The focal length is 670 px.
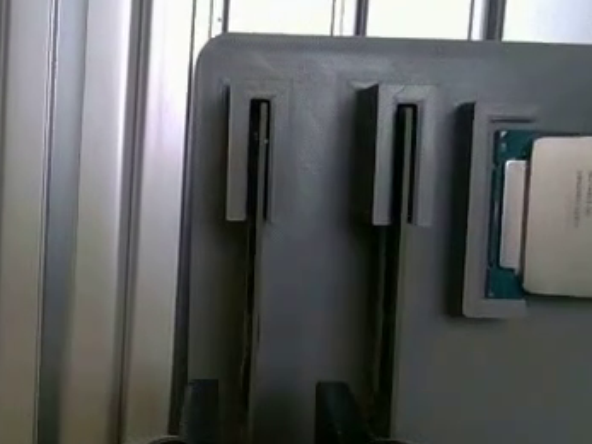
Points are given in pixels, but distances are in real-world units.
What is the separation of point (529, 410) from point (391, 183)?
83mm

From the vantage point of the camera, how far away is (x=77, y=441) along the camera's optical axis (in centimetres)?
19.5

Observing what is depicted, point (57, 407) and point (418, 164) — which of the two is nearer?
point (418, 164)

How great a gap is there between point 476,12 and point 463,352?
0.098m

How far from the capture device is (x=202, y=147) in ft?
0.608

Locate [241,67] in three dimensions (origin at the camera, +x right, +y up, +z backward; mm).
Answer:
(-15, 42, -183)

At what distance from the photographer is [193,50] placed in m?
0.192

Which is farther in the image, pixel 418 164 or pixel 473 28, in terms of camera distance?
pixel 473 28

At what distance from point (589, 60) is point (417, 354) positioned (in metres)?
0.095

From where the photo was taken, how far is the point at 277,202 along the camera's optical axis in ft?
0.612

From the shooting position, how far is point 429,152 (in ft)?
0.564

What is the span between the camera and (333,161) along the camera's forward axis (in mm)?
187

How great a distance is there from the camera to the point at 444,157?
0.190 metres

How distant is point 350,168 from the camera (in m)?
0.188

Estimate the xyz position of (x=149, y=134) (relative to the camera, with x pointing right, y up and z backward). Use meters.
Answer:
(-0.042, 0.025, -0.191)

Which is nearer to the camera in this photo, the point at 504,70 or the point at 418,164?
the point at 418,164

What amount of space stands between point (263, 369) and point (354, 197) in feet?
0.179

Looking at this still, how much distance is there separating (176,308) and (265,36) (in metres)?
0.082

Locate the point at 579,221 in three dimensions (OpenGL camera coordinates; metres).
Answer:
(0.073, 0.000, -0.183)

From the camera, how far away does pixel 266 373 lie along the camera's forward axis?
191 mm

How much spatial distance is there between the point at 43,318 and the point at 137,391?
0.116 ft
